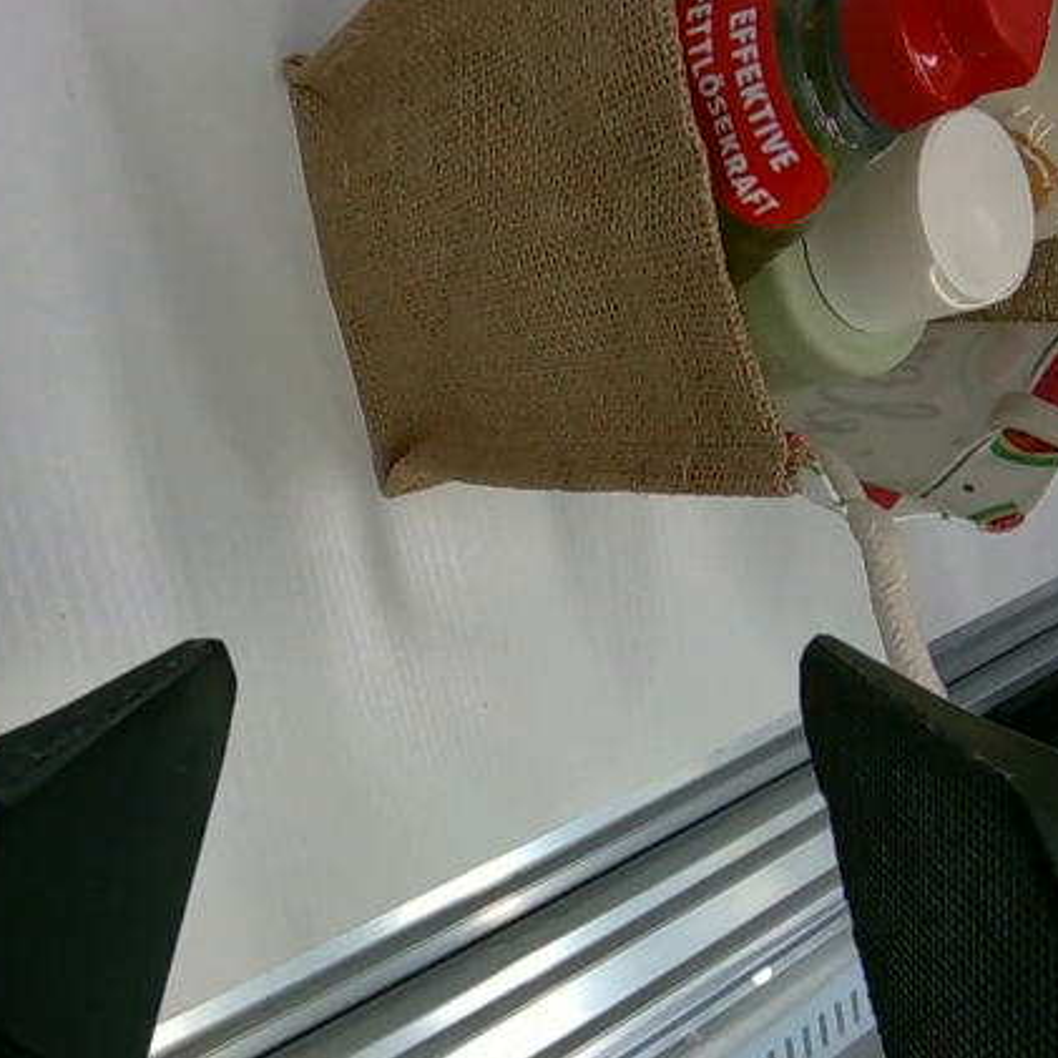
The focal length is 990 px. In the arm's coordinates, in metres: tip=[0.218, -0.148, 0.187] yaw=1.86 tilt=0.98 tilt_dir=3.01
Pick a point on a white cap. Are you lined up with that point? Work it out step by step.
White cap: at (926, 239)
Spot straight below the gripper: (216, 597)
Offset right in the picture ≈ 0.118 m
Offset up in the picture ≈ 0.086 m
Picture right, in the arm's axes = (cos(yaw), sin(yaw)) = (cos(1.86), sin(1.86)) = (-0.285, 0.958)
Picture up, in the arm's axes = (-sin(yaw), cos(yaw)) = (-0.958, -0.285)
Move = offset right × picture right + offset up × picture up = 0.118 × (-0.285, 0.958) + 0.086 × (-0.958, -0.285) = (-0.116, 0.089) m
New position = tip + move = (0.218, -0.148) + (-0.116, 0.089) = (0.102, -0.059) m
Length of the move = √((-0.116)² + 0.089²) = 0.146 m
Lined up (within 0.02 m)? 0.146 ≥ 0.02, so no
